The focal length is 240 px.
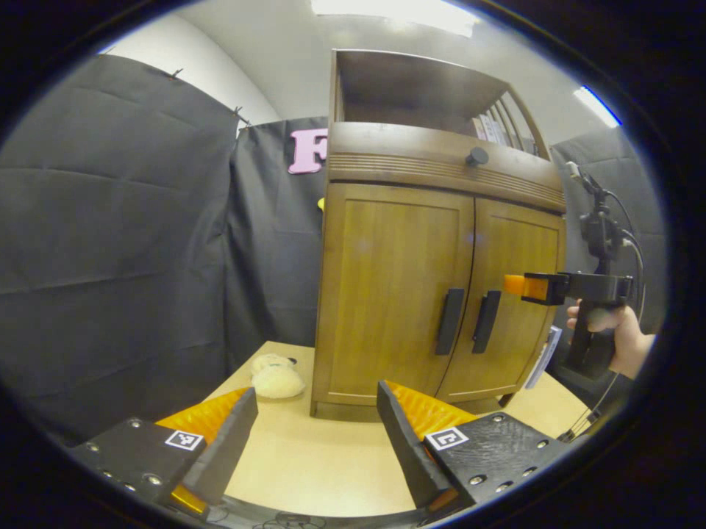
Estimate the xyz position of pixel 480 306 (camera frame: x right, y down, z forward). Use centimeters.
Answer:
(26.0, 9.2, 41.7)

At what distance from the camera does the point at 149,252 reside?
0.70m

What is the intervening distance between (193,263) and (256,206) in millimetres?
469

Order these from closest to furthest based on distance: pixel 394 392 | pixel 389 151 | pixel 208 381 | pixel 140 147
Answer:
pixel 394 392 < pixel 389 151 < pixel 140 147 < pixel 208 381

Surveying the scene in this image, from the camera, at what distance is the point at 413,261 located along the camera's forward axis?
0.42 m

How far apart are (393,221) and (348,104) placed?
2.215 feet

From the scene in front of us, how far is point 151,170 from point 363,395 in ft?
3.96

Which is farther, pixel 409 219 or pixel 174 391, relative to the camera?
pixel 174 391

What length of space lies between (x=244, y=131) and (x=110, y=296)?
1.29 meters

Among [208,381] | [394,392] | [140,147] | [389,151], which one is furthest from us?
[208,381]

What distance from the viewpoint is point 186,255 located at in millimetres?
897

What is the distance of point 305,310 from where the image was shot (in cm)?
111.6

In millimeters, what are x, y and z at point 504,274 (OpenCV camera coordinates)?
(318, 21, 413)

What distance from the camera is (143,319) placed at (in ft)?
2.12

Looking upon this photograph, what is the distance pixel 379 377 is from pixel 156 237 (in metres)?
1.02

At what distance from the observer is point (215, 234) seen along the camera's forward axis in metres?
1.07

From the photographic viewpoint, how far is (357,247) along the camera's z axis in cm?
42.4

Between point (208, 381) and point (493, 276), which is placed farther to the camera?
point (208, 381)

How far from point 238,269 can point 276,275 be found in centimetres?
21.3

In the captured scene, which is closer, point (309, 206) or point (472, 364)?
point (472, 364)

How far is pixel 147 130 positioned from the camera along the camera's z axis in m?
0.56

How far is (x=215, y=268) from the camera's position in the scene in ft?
3.51

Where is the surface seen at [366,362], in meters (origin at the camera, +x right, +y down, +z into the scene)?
(0.035, 0.225, 0.441)
